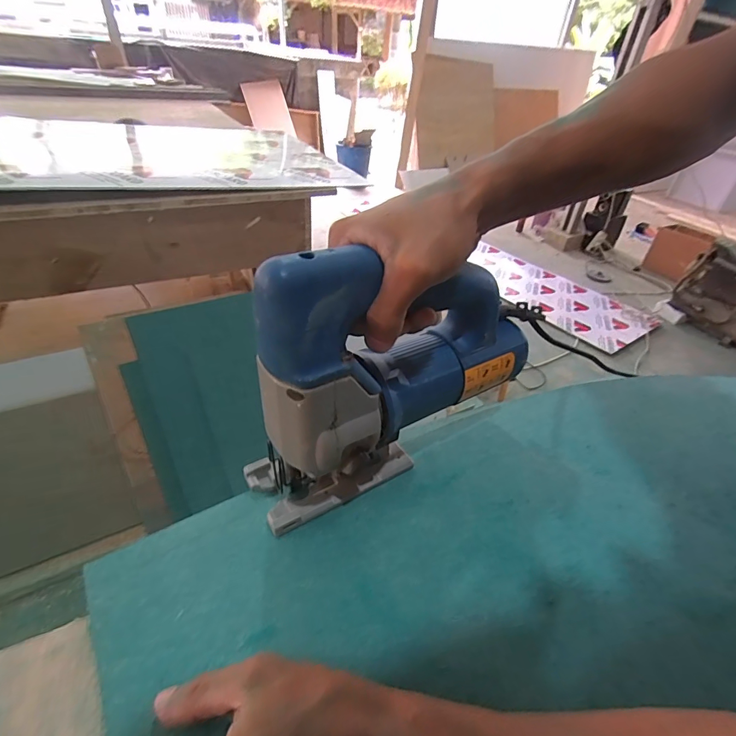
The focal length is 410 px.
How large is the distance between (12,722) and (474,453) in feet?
1.177

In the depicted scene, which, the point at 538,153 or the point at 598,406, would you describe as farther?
the point at 598,406

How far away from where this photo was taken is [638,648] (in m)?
0.270

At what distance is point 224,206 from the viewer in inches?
38.27

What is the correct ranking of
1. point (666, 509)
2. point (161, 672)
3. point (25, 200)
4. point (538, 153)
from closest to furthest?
point (161, 672) < point (538, 153) < point (666, 509) < point (25, 200)

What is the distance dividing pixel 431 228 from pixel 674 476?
0.348 metres

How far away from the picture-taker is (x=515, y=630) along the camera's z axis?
0.272 metres

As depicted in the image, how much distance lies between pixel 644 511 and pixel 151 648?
1.282ft

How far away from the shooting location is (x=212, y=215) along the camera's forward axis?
3.179 feet

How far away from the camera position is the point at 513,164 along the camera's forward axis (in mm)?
259

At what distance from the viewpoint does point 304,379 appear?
0.793 feet

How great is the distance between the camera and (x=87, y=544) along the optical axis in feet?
3.388

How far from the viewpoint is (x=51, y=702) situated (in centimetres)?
22.8

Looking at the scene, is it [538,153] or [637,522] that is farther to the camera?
[637,522]

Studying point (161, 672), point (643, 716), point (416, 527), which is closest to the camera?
point (643, 716)

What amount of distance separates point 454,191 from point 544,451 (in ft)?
0.895

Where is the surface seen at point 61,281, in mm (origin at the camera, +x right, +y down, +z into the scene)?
(-668, -189, 890)

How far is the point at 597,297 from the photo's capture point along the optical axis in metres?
2.455

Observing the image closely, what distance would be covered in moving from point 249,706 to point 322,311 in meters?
0.197

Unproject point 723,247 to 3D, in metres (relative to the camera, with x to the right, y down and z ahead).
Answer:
(1.832, -0.618, 2.102)

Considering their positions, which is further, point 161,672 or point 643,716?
point 161,672

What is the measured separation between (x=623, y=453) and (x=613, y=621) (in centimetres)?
17.9

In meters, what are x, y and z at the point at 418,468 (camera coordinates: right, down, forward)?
(0.046, 0.092, 0.372)
